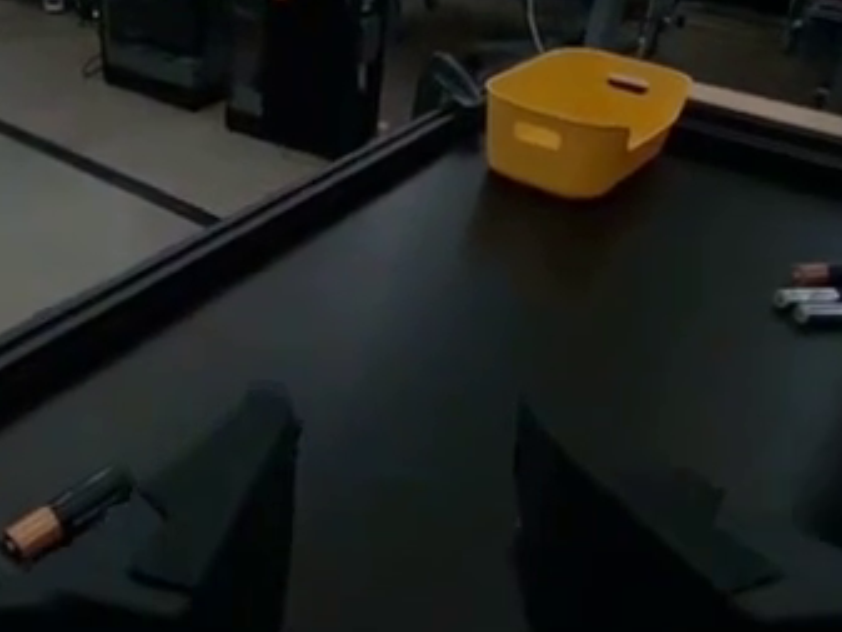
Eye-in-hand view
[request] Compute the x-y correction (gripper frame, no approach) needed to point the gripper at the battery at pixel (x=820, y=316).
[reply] right: 25.8 cm, down: 10.7 cm
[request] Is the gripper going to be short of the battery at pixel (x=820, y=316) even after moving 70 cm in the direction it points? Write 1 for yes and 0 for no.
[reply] 0
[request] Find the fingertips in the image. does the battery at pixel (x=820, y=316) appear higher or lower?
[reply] higher
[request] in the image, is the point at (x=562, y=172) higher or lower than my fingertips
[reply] higher
